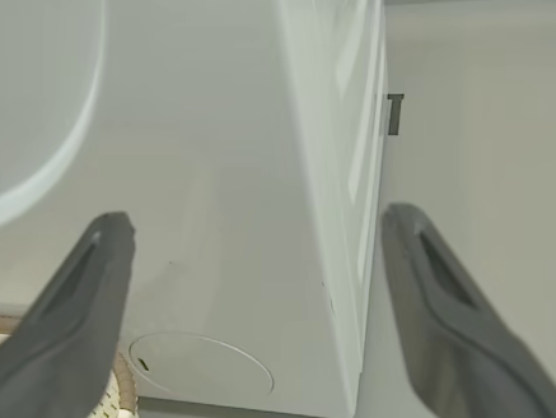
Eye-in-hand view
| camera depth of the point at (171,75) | 10.6 in |
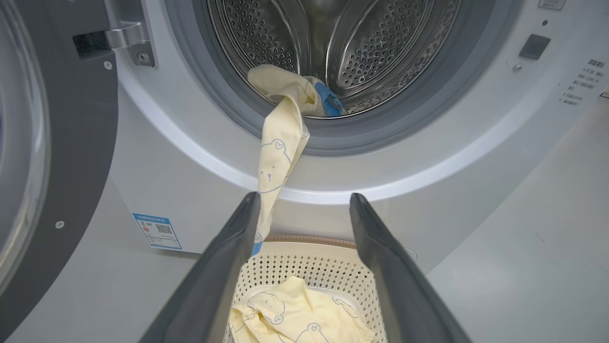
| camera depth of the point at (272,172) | 11.7 in |
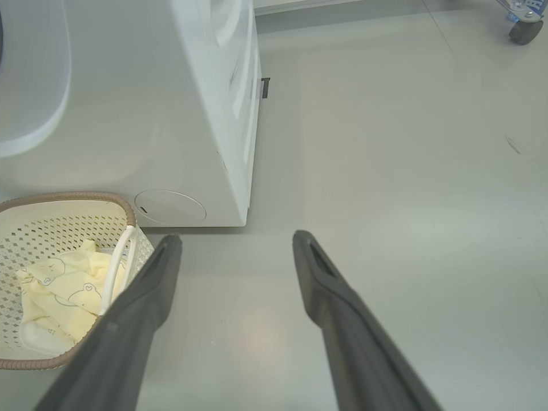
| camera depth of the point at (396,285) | 16.7 in |
